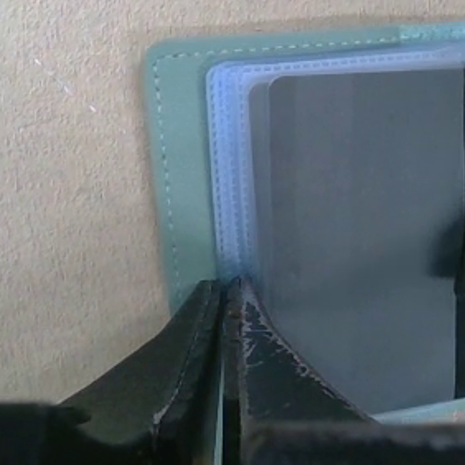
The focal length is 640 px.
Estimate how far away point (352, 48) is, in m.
0.150
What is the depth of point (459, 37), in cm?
15.6
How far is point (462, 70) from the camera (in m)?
0.153
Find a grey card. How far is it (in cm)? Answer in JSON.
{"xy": [360, 167], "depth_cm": 15.0}
